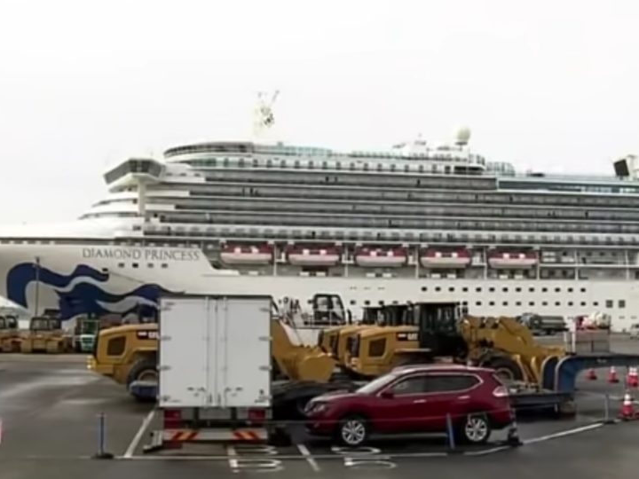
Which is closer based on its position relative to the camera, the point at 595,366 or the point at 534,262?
the point at 595,366

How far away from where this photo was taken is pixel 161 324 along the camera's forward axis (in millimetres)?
15465

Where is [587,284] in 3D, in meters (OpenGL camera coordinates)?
(18.70, -3.13, -74.97)

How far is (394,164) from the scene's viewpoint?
7435cm

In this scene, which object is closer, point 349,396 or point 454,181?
point 349,396

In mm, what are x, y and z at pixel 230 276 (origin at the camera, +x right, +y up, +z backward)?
(-5637, -2328, -67904)

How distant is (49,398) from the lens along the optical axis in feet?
85.3

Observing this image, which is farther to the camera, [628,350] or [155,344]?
[628,350]

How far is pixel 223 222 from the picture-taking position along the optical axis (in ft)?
226

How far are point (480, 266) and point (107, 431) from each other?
184 ft

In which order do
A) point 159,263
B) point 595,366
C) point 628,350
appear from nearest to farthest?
point 595,366 → point 628,350 → point 159,263

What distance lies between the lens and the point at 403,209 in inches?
2861

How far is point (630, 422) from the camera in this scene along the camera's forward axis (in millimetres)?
19956

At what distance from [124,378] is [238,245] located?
141 ft

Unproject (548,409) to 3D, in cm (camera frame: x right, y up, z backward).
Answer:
(456, -337, -2131)

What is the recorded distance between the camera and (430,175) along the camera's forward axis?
74650mm

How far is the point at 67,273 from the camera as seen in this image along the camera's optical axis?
2658 inches

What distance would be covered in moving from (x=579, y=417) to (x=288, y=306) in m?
20.6

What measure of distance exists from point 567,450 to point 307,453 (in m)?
3.91

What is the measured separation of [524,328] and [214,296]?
43.2 feet

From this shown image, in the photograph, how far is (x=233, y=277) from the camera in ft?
222

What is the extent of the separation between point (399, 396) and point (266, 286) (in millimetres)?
51699

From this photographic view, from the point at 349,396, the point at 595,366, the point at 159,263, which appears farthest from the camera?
the point at 159,263
